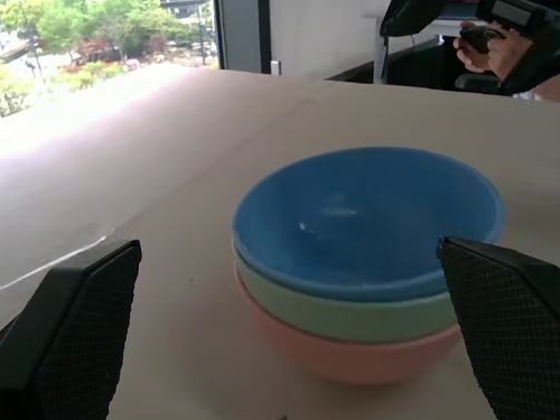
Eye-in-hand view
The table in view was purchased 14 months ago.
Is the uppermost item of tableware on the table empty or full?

It is empty.

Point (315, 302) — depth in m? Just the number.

0.19

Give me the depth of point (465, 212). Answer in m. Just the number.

0.24

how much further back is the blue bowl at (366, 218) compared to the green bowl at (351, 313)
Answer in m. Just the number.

0.11

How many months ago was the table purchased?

14 months ago

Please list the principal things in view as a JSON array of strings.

["blue bowl", "green bowl", "pink bowl", "table", "gripper fingers", "window", "trees", "hand"]

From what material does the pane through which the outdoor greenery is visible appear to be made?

The pane appears to be made of glass.

